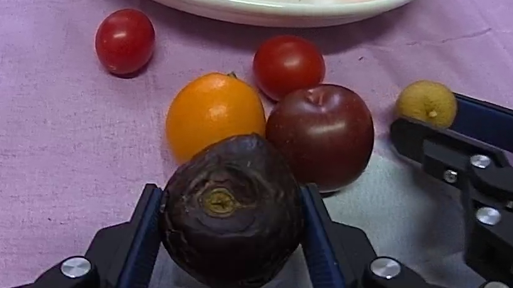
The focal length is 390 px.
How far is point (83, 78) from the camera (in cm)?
17.3
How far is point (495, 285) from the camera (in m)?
0.06
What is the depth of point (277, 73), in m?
0.16
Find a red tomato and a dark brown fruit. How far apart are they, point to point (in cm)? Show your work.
Red tomato: at (125, 39), depth ≈ 16.3 cm
Dark brown fruit: at (233, 214), depth ≈ 10.2 cm
Difference across the image ≈ 7.4 cm
Depth difference = 16.3 - 10.2 = 6.1 cm
Straight-line distance = √(difference across the image² + depth difference²) = √(7.4² + 6.1²) = 9.6 cm
